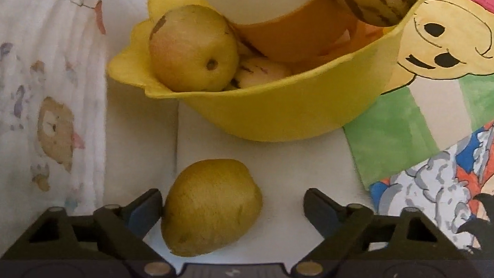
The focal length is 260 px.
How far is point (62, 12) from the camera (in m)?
0.101
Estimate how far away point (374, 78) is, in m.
0.111
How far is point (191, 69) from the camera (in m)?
0.135
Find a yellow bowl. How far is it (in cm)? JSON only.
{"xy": [338, 79], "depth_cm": 9.4}
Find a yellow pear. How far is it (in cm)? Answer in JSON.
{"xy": [214, 199], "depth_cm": 13.6}
